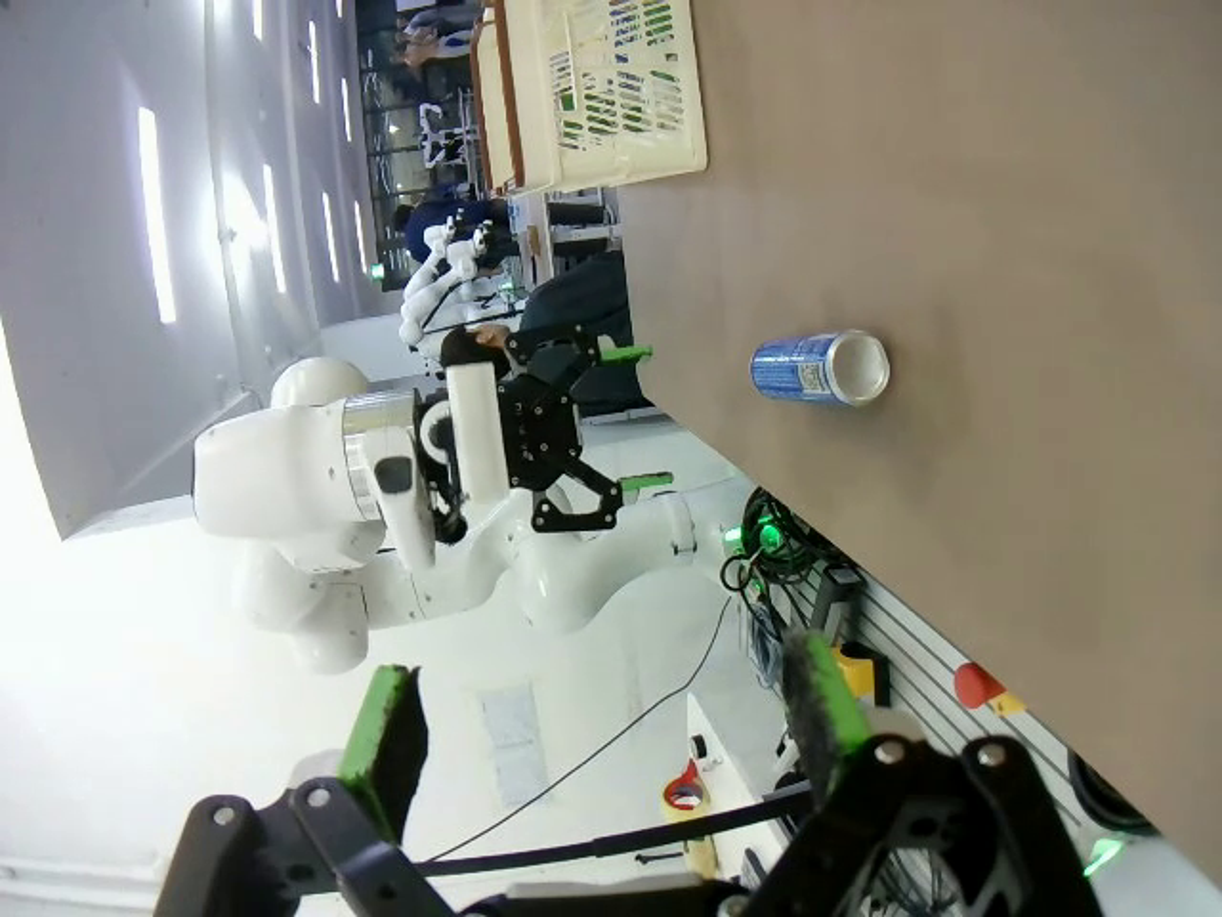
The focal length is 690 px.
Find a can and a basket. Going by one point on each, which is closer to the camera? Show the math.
Can: at (837, 367), depth ≈ 46.4 cm
Basket: at (587, 85), depth ≈ 61.6 cm
Compare the depths: 46.4 < 61.6
Answer: can
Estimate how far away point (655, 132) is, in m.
0.654
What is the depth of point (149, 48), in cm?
229.4
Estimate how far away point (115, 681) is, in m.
1.843
